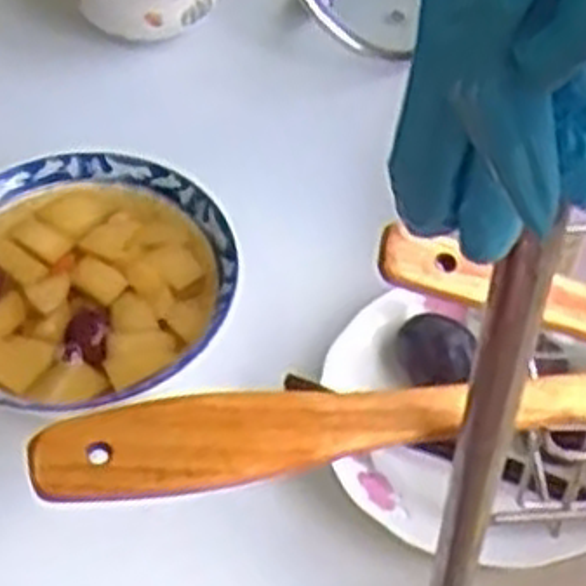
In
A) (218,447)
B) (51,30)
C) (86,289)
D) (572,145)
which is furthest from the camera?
(51,30)

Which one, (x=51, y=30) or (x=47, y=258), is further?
(x=51, y=30)

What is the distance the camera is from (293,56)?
0.818 meters

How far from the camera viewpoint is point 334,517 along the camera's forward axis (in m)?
0.589

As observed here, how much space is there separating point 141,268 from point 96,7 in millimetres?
217

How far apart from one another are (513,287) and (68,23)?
597mm

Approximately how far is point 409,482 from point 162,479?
26.4 cm

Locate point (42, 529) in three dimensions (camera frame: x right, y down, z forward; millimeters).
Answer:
(-130, 122, 605)

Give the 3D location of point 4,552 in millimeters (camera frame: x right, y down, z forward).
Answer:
(-148, 133, 601)

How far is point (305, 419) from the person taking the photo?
1.227 ft

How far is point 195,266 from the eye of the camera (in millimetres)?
661

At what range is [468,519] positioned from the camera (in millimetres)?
400

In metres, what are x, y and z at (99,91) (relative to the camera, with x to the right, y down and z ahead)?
(-0.145, -0.151, 0.864)

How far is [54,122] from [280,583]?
43.1 cm

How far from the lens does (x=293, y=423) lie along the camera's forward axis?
37.3 centimetres

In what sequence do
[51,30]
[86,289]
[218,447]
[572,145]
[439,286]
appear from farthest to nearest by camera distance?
[51,30]
[86,289]
[439,286]
[218,447]
[572,145]

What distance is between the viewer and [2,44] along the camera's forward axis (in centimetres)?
81.6

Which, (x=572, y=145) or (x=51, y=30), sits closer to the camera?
(x=572, y=145)

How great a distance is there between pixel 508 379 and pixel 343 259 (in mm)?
534

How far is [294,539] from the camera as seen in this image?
1.931 feet

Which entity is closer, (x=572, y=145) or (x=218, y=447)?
(x=572, y=145)

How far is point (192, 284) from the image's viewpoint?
25.78 inches

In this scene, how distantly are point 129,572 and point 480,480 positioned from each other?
0.267 m
